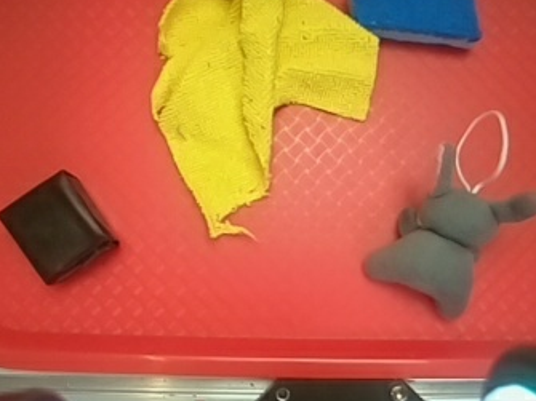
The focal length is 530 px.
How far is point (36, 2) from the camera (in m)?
0.293
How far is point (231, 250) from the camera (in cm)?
28.7
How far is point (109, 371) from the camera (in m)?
0.276
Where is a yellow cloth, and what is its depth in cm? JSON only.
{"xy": [244, 74], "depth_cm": 27.6}
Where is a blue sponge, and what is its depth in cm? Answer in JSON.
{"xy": [415, 15], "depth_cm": 27.6}
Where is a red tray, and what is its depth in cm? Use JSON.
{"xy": [296, 337], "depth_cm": 28.6}
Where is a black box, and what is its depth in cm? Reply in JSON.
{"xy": [58, 226], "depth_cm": 26.6}
